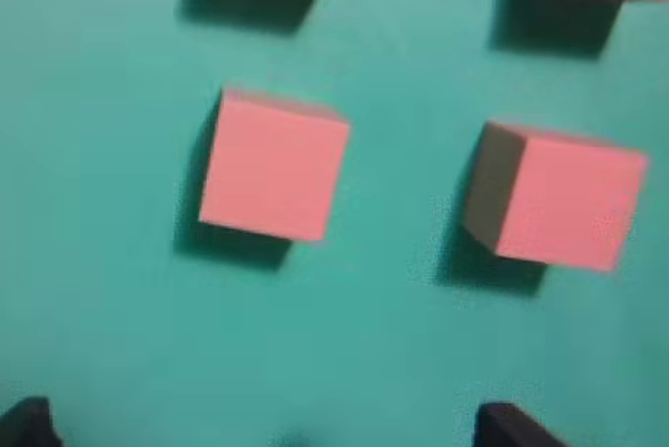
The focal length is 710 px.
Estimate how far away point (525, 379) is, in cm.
22.7
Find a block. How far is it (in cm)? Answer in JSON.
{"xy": [277, 153], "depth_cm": 17.2}
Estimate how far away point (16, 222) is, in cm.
20.9
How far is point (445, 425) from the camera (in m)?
0.231
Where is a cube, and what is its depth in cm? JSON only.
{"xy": [551, 198], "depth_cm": 17.9}
